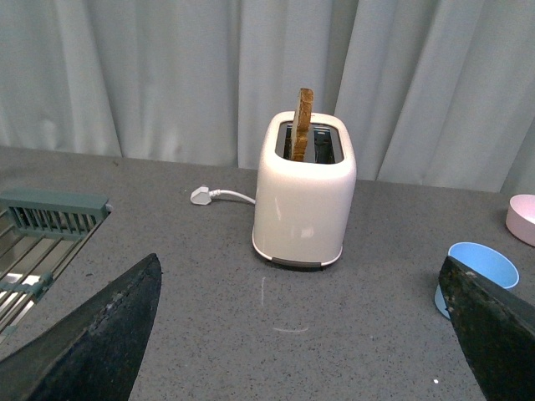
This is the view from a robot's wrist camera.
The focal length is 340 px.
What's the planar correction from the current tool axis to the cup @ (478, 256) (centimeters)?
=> Move the gripper 26.4 centimeters to the right and 20.5 centimeters down.
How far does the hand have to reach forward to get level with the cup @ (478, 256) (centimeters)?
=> I'd say 25.8 centimeters.
